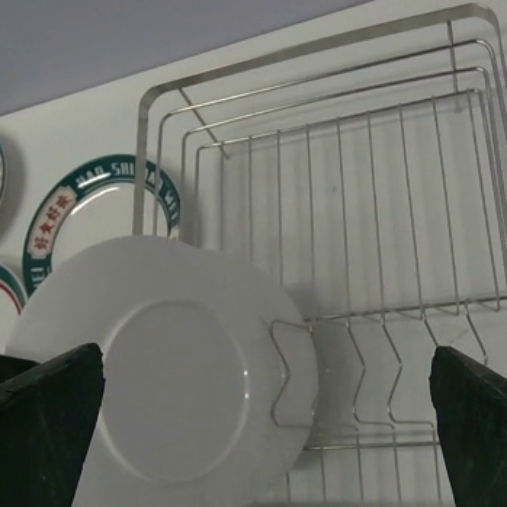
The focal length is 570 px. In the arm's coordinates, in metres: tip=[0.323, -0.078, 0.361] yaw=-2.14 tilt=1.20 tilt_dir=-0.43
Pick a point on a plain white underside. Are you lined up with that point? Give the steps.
Plain white underside: pixel (164, 385)
Spot straight below the gripper: (422, 430)
Offset right in the picture ~ -0.128 m
Offset up in the picture ~ 0.019 m
Picture right, in the arm's axes = (cos(yaw), sin(yaw)) = (cos(-2.14), sin(-2.14)) = (-0.539, -0.842)
Picture up, in the arm's axes = (-sin(yaw), cos(yaw)) = (0.842, -0.539)
Move = offset right * picture right + offset up * picture up = -0.128 * (-0.539, -0.842) + 0.019 * (0.842, -0.539) = (0.085, 0.098) m
New position = tip + move = (0.323, -0.078) + (0.085, 0.098) = (0.408, 0.020) m
Length of the move = sqrt(0.085**2 + 0.098**2) = 0.130 m
Lined up (within 0.02 m)? 0.130 >= 0.02, so no
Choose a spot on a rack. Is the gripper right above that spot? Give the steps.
Rack: pixel (419, 204)
Spot straight below the gripper: (422, 430)
Offset right in the picture ~ 0.010 m
Offset up in the picture ~ 0.195 m
Picture right, in the arm's axes = (cos(yaw), sin(yaw)) = (cos(-2.14), sin(-2.14)) = (-0.539, -0.842)
Picture up, in the arm's axes = (-sin(yaw), cos(yaw)) = (0.842, -0.539)
Move = offset right * picture right + offset up * picture up = 0.010 * (-0.539, -0.842) + 0.195 * (0.842, -0.539) = (0.159, -0.114) m
New position = tip + move = (0.323, -0.078) + (0.159, -0.114) = (0.482, -0.192) m
Length of the move = sqrt(0.159**2 + (-0.114)**2) = 0.196 m
Lined up (within 0.02 m)? 0.196 >= 0.02, so no
